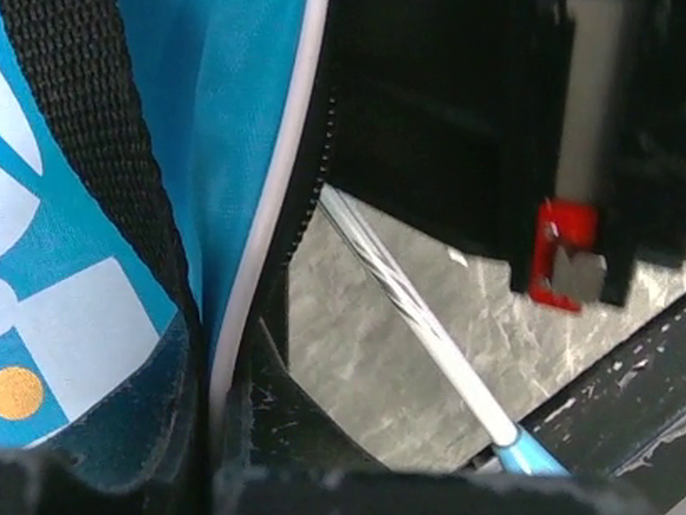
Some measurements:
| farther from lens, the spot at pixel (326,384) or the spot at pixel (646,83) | spot at pixel (326,384) |
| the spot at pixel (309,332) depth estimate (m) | 0.367 |
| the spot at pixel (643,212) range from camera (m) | 0.096 |
